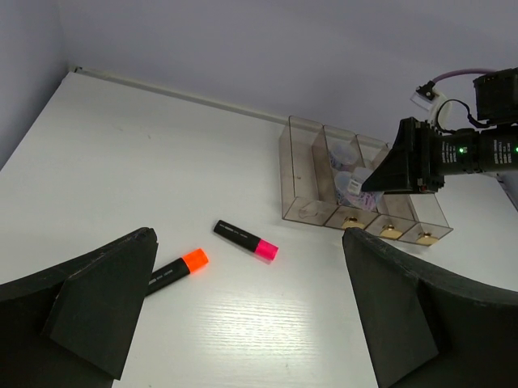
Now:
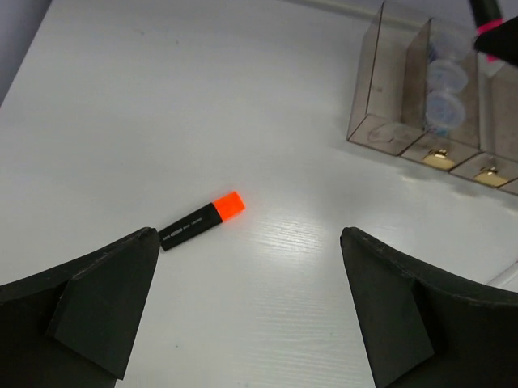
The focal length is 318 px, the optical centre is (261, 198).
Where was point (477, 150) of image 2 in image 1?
[377, 214]
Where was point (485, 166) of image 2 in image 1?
[385, 224]
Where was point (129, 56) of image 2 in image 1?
[110, 146]
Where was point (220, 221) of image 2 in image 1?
[188, 272]
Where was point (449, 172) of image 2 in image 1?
hidden
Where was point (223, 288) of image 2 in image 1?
[192, 330]
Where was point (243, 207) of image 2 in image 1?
[207, 261]
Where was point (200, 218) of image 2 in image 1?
[171, 270]
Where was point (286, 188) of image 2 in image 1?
[241, 247]
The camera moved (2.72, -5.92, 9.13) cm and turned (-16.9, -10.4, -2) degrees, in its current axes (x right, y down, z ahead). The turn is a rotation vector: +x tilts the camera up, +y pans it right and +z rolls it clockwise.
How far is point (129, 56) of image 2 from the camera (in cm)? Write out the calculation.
In image 1: (110, 146)
Lens distortion: small
Corrected for the turn = (110, 146) rotated by (16.9, 10.4, 2) degrees = (169, 44)
Shift in x = 169 - 129 = 40 px
Pixels from centre = 169 - 261 = -92 px
Depth = (focal length * move right - pixels from centre * move ahead) / shift = (318 * 2.72 - (-92) * 9.13) / 40 = (864.96 - (-839.96)) / 40 = 1704.92 / 40 = 42.6 cm
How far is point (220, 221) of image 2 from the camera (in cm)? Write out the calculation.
In image 1: (188, 272)
Lens distortion: small
Corrected for the turn = (188, 272) rotated by (16.9, 10.4, 2) degrees = (247, 175)
Shift in y = 175 - 221 = -46 px
Pixels from centre = 175 - 198 = -23 px
Depth = (focal length * move down - pixels from centre * move ahead) / shift = (318 * (-5.92) - (-23) * 9.13) / (-46) = (-1882.56 - (-209.99)) / (-46) = -1672.57 / (-46) = 36.4 cm
